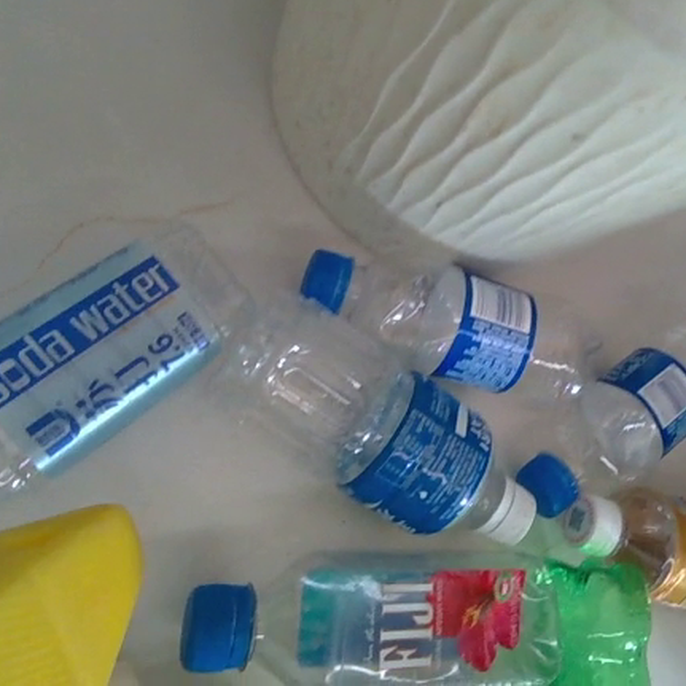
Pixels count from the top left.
- distance from fingertips to the bottles seen at (414,449): 7 in.
